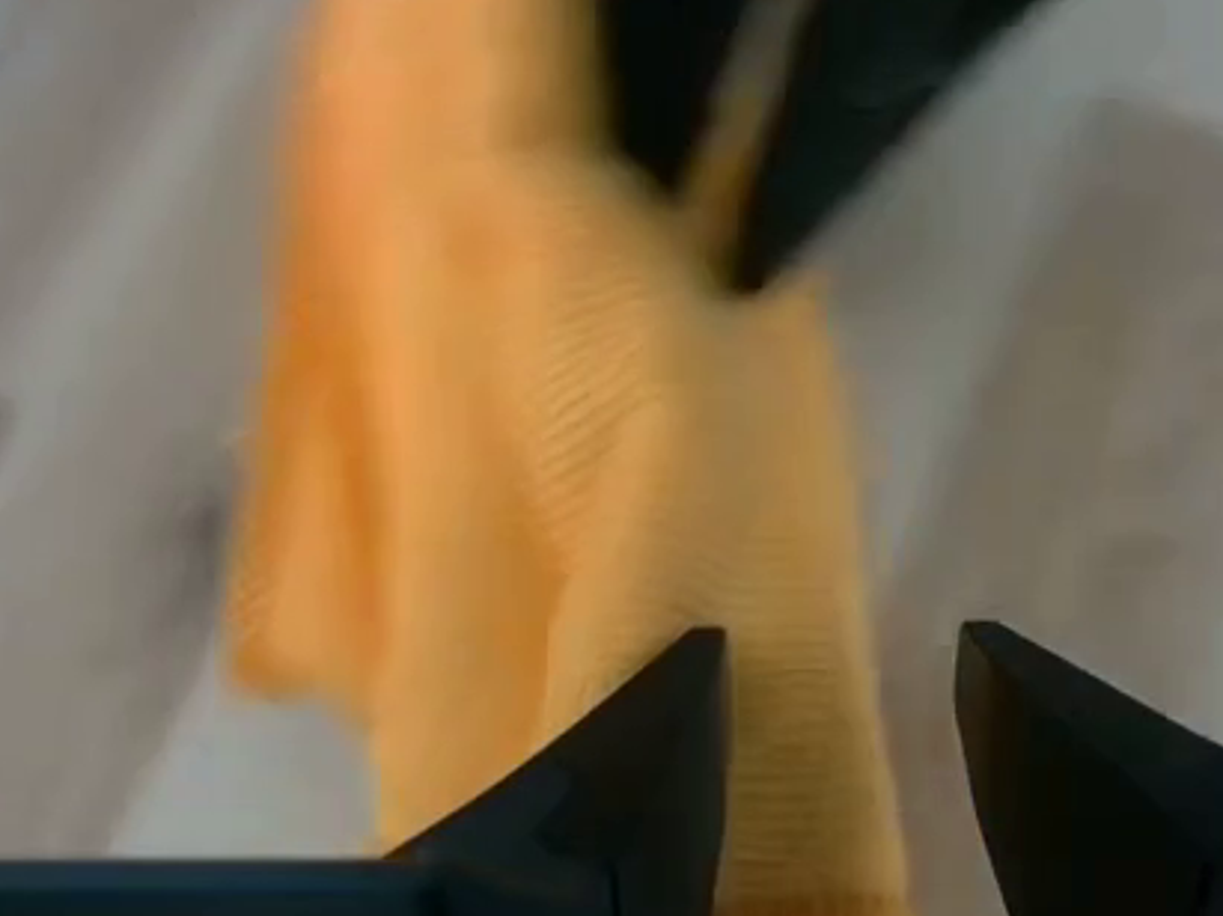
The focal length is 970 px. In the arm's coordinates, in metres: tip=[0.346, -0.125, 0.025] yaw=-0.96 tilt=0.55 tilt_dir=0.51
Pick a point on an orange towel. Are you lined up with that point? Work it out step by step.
Orange towel: at (549, 474)
Spot straight below the gripper: (826, 670)
Gap right in the image ~ -0.034 m
Gap up in the image ~ 0.025 m
Image right, in the arm's axes = (cos(yaw), sin(yaw)) = (cos(-0.96), sin(-0.96)) = (0.574, -0.819)
Image up, in the arm's axes = (-sin(yaw), cos(yaw)) = (0.819, 0.574)
Move = gap right * image right + gap up * image up = -0.034 * (0.574, -0.819) + 0.025 * (0.819, 0.574) = (0.001, 0.042) m
Goal = tip + move = (0.346, -0.125) + (0.001, 0.042) = (0.347, -0.083) m
Length of the move = sqrt(0.001**2 + 0.042**2) = 0.042 m
Lined up (within 0.02 m)? 0.042 >= 0.02, so no
